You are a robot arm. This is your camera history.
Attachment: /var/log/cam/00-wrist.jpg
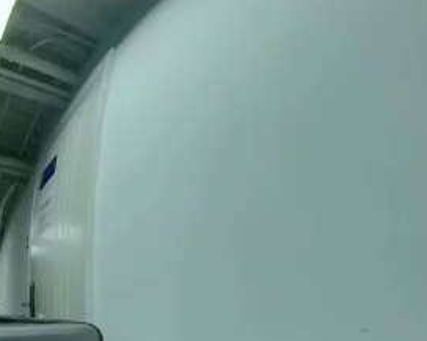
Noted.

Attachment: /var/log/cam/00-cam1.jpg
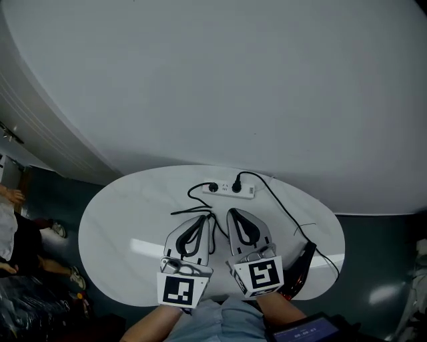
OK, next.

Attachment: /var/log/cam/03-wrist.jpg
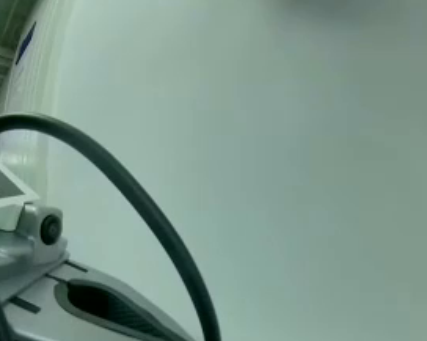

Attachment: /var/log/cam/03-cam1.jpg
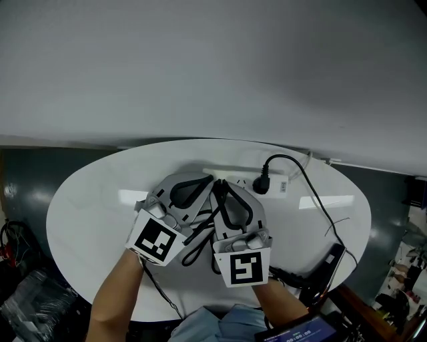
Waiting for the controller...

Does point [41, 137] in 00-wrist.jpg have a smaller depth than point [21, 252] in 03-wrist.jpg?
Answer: No.
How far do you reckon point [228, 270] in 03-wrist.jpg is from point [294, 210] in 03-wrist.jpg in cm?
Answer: 8
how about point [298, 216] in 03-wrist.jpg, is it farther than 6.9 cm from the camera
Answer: Yes.
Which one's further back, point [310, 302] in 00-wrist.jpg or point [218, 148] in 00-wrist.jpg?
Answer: point [218, 148] in 00-wrist.jpg
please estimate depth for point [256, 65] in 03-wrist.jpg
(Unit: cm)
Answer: 20
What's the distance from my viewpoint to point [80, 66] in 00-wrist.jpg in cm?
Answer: 129
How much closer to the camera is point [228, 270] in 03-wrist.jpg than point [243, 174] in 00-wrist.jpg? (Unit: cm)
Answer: 14
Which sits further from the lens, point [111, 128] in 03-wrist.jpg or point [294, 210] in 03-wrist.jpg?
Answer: point [111, 128] in 03-wrist.jpg
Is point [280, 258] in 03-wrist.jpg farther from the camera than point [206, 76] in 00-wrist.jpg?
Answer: No.
